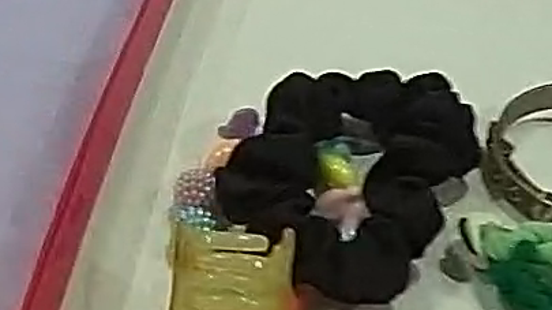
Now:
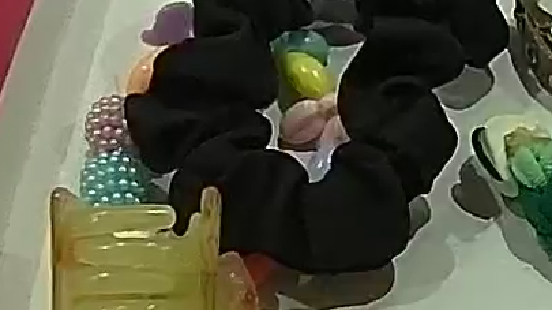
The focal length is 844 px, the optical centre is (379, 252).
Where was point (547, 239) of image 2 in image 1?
[505, 296]
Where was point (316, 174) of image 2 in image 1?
[346, 236]
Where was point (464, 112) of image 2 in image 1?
[450, 206]
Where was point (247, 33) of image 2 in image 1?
[305, 134]
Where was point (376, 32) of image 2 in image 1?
[394, 144]
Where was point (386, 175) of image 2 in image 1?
[397, 240]
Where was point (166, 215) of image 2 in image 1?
[259, 239]
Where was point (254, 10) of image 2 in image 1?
[310, 119]
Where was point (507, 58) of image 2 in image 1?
[478, 173]
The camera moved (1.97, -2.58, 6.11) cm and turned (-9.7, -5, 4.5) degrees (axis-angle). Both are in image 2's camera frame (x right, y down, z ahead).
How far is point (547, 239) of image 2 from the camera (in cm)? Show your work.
In image 1: (505, 296)
Lens distortion: small
Corrected for the turn = (505, 296) rotated by (9.7, 5, -4.5) degrees = (580, 139)
Disparity in y = 139 - 239 = -100 px
Pixels from centre = 139 - 252 = -113 px
Depth = (focal length * move down - pixels from centre * move ahead) / disparity = (844 * (-2.58) - (-113) * 6.11) / (-100) = (-2177.52 - (-690.43)) / (-100) = -1487.09 / (-100) = 14.9 cm
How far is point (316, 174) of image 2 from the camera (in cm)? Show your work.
In image 1: (346, 236)
Lens distortion: small
Corrected for the turn = (346, 236) rotated by (9.7, 5, -4.5) degrees = (413, 91)
Disparity in x = 413 - 316 = 97 px
Pixels from centre = 413 - 379 = 34 px
Depth = (focal length * move right - pixels from centre * move ahead) / disparity = (844 * 1.97 - 34 * 6.11) / 97 = (1662.68 - 207.74) / 97 = 1454.94 / 97 = 15.0 cm
